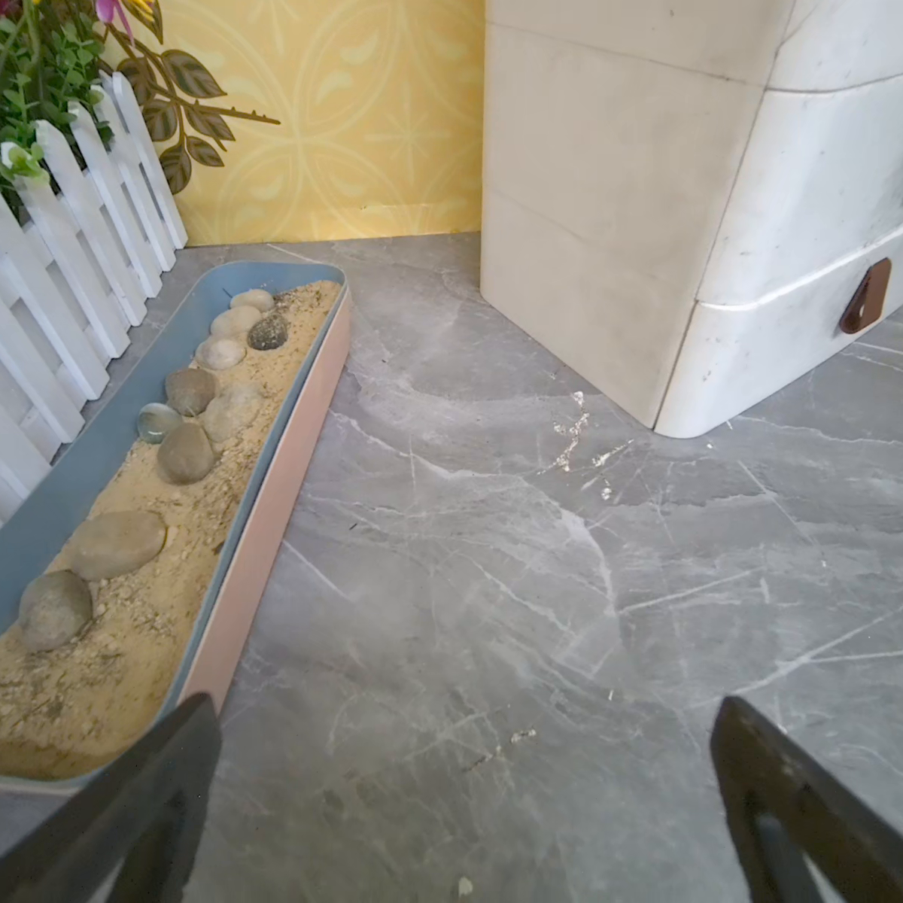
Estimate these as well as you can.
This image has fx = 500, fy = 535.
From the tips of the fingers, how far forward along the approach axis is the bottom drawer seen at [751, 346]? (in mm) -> 177 mm.
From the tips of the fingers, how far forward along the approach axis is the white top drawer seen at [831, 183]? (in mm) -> 163 mm.
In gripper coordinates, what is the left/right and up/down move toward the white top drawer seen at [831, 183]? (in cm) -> Right 15.1 cm, then up 8.2 cm.
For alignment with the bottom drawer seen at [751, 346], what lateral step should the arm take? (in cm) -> Right 14.4 cm.
